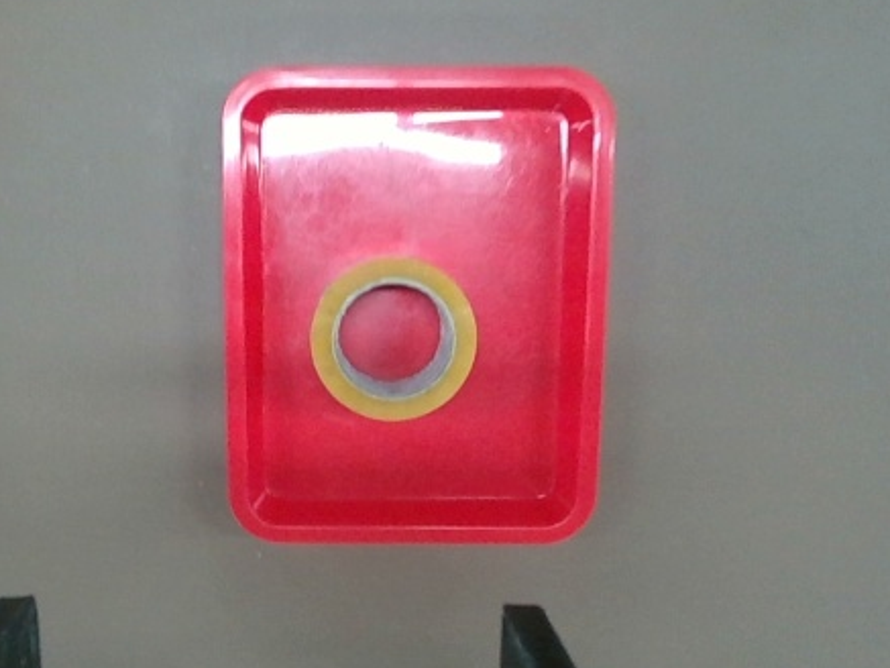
My fingers vs the tape: how far apart, left to right? (in millimetres) Should be 62 millimeters right.
What's the distance from the claw tips to the tray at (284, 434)? (in millimetres) My estimate: 426 millimeters.
Along the line the hand is pointing, how far ahead of the fingertips does the tape lie? (in millimetres) Approximately 418 millimeters.
